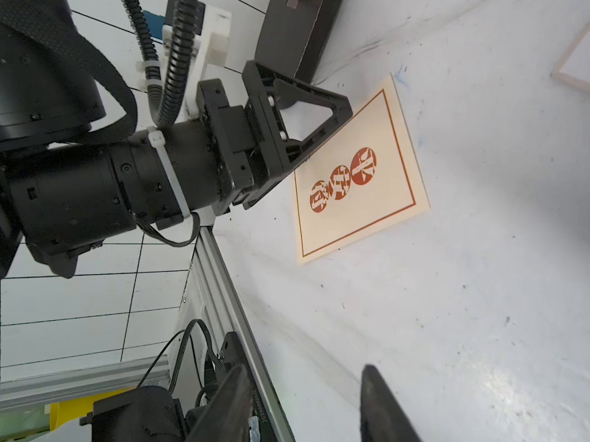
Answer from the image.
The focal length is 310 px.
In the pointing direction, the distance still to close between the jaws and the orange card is 0.16m.
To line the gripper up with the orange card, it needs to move 0.04m right.
